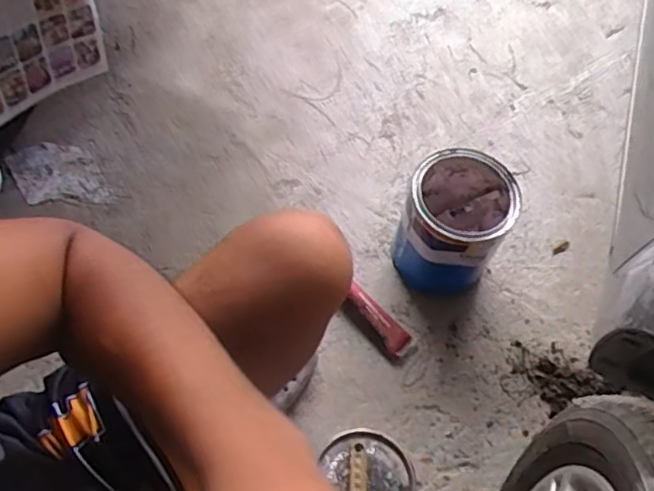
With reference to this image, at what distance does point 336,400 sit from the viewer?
3.138 feet

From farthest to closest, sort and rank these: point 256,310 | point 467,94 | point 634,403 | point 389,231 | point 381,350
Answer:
point 467,94
point 389,231
point 381,350
point 634,403
point 256,310

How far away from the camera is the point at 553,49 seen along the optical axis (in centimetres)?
137.8

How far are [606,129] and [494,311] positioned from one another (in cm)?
50.8

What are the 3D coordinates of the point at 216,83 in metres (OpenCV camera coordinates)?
(-0.223, -0.324, 1.221)

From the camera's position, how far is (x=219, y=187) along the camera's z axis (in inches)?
44.27

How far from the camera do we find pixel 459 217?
1028 millimetres

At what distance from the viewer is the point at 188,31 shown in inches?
53.22

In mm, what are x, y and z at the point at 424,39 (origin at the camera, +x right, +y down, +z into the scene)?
(221, -469, 1384)

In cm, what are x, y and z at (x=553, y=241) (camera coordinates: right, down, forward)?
(42.4, -0.8, 113.9)

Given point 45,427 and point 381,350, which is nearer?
point 45,427

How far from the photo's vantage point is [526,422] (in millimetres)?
962

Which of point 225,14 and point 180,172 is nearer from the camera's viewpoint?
point 180,172

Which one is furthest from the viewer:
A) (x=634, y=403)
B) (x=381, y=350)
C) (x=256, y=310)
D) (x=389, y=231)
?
(x=389, y=231)

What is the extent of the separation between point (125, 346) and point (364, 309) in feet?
2.298

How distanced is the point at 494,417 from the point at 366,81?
72.7 centimetres

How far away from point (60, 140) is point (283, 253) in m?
0.819

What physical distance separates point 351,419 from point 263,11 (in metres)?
0.896

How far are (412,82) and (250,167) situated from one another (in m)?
0.409

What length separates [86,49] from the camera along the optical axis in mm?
1085

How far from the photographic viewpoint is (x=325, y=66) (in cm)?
134.4

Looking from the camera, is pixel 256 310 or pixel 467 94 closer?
pixel 256 310

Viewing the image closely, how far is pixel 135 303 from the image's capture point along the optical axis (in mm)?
347
